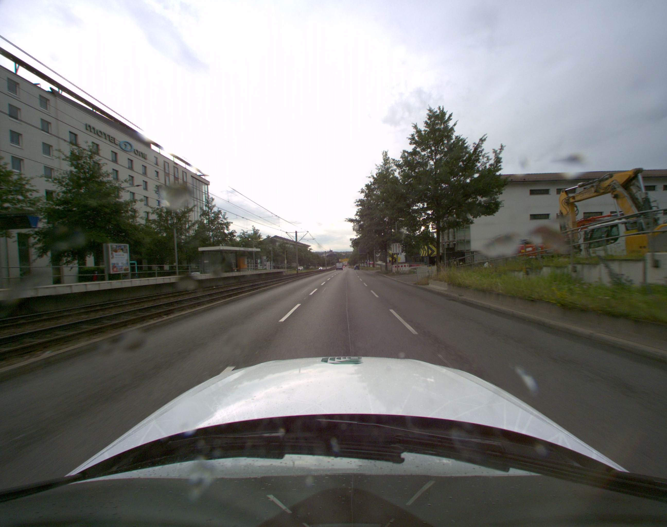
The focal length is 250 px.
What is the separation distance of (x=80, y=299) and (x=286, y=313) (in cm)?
1191

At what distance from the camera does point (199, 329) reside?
592 centimetres

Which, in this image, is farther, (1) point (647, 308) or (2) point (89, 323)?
(2) point (89, 323)

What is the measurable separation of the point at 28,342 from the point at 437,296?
13055 millimetres

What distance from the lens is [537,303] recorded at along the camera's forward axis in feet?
22.6

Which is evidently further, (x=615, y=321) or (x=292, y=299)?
(x=292, y=299)

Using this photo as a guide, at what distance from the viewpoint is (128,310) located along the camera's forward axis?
9303 mm

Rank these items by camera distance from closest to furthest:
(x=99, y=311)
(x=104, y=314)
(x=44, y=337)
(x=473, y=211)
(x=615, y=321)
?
(x=615, y=321)
(x=44, y=337)
(x=104, y=314)
(x=99, y=311)
(x=473, y=211)

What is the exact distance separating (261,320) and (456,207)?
13865 millimetres

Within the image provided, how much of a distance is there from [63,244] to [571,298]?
3366 centimetres

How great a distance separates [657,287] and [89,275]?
154 ft

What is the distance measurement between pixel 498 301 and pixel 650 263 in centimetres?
352

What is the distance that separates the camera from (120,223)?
2541 cm

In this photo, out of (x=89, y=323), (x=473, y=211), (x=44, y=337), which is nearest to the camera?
(x=44, y=337)

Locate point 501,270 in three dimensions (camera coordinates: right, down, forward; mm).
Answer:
(7540, 382, 11494)

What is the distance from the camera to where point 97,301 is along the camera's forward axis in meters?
13.0

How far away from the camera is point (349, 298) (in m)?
10.8

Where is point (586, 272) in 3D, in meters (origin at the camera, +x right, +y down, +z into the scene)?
(7.52, 0.31, 7.55)

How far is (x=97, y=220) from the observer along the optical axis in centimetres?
2471

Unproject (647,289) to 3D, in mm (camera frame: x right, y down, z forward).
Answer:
(5894, 507, 4751)

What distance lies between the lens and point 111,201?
24539 mm

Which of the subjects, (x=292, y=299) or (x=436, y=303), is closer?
(x=436, y=303)

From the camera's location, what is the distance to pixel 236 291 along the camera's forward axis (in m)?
17.3
